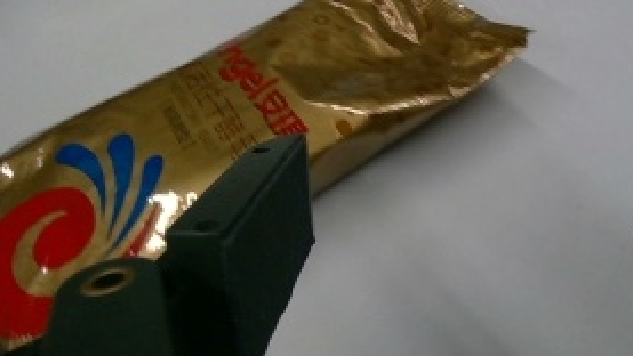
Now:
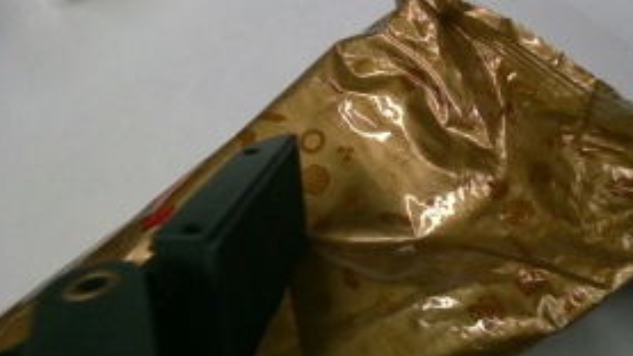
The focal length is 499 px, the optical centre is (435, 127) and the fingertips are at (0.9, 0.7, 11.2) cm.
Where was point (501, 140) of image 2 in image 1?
[424, 40]
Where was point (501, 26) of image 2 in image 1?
out of view
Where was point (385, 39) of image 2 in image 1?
out of view
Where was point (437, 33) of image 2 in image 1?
out of view
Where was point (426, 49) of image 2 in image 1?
out of view
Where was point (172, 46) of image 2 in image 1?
out of view
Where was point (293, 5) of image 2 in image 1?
out of view
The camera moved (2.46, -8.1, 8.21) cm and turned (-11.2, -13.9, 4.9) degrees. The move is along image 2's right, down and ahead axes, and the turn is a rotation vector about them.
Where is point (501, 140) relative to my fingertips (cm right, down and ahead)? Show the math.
Match in image 1: (424, 40)
Lens distortion: small
Without the rotation = (424, 40) rotated by (11.2, 13.9, -4.9) degrees = (537, -73)
Shift in y = -73 - 140 = -213 px
Pixels from centre = -73 - 127 = -200 px
Depth = (focal length × move down - pixels from centre × move ahead) / shift = (499 × (-8.1) - (-200) × 8.21) / (-213) = (-4041.9 - (-1642)) / (-213) = -2399.9 / (-213) = 11.3 cm
Right of the camera = (x - centre x) × depth / focal length = (501 - 435) × 11.3 / 499 = 1.5 cm
Down from the camera = (y - centre y) × depth / focal length = (140 - 127) × 11.3 / 499 = 0.3 cm
From the fingertips = (right, down, depth) - fingertips = (1.5, 0.3, 11.3) - (0.9, 0.7, 11.2) = (0.6, -0.4, 0.1) cm
Between the fingers? yes
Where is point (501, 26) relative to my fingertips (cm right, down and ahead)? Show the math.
Match in image 1: out of view, so can't triangulate
Depth by eye ≈ 11.8 cm
Right of the camera = (x - centre x) × depth / focal length = (501 - 435) × 11.8 / 499 = 1.6 cm
Down from the camera = (y - centre y) × depth / focal length = (26 - 127) × 11.8 / 499 = -2.4 cm
From the fingertips = (right, down, depth) - fingertips = (1.6, -2.4, 11.8) - (0.9, 0.7, 11.2) = (0.7, -3.1, 0.6) cm
Between the fingers? no
